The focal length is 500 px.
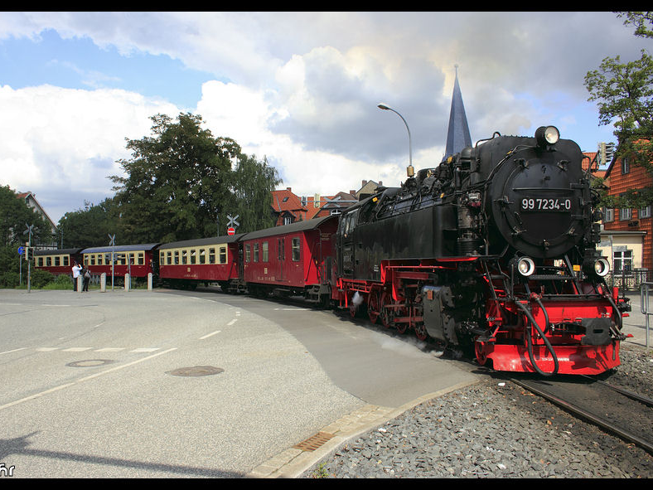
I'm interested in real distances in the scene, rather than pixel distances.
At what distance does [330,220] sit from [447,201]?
29.6 ft

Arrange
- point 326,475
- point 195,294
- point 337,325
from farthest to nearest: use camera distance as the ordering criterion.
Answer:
point 195,294 > point 337,325 > point 326,475

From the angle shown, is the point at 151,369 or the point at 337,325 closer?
the point at 151,369

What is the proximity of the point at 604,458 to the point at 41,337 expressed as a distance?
438 inches

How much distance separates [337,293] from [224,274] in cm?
1278

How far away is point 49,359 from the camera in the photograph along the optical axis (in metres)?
8.53

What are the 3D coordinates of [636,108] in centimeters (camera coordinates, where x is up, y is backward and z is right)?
(551, -2057, 1247)

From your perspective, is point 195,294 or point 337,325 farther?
point 195,294

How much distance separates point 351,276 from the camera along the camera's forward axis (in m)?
13.2

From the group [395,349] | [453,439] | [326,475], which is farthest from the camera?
[395,349]

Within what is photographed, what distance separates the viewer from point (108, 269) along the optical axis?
119 ft

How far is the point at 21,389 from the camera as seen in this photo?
21.1 feet

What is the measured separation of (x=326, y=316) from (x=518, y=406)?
9642 millimetres

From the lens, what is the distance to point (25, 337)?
11.2 meters

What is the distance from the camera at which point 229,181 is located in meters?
44.0

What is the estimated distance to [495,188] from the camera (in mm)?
7347

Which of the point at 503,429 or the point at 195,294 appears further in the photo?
the point at 195,294

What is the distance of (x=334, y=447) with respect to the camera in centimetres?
407

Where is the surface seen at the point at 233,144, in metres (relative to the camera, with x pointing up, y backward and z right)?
(9.26, -46.32, -8.61)

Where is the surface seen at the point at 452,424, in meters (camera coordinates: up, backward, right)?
(-1.69, -4.76, 1.18)

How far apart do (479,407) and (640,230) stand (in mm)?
30992

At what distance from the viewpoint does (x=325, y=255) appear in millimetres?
16894

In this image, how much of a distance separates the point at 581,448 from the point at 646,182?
31.1 metres
